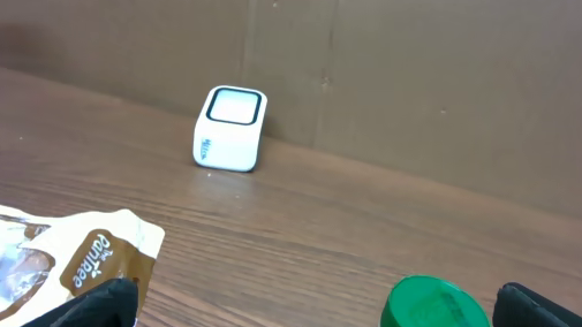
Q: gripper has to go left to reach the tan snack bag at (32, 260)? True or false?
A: True.
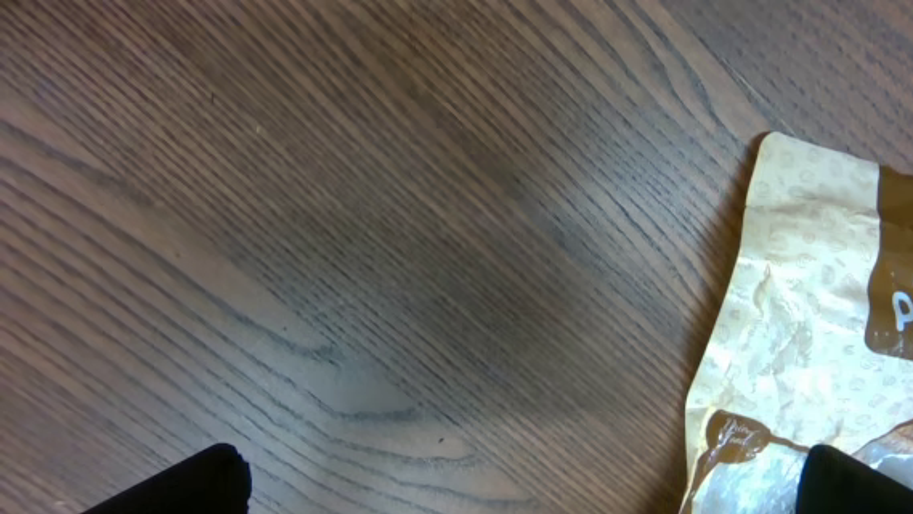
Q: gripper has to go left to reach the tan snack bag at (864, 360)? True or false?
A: False.
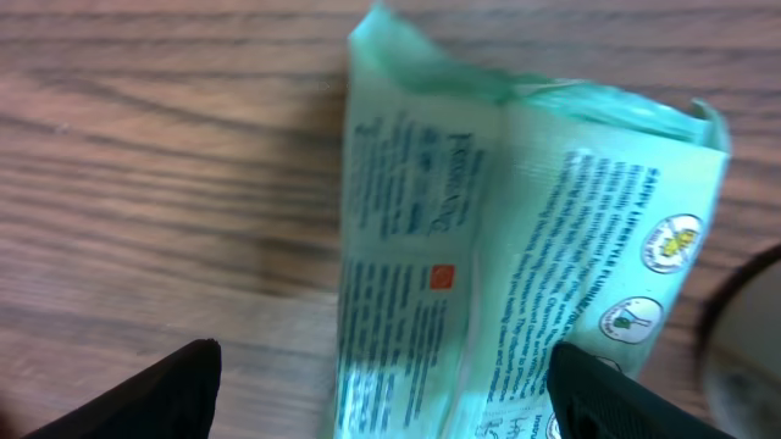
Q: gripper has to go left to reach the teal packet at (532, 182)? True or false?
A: False.
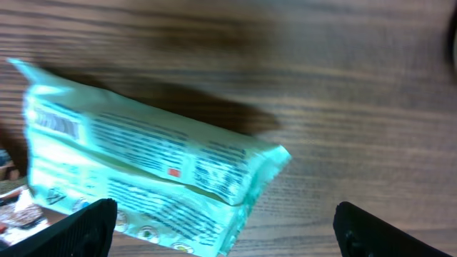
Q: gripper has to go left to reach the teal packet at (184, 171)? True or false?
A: True.
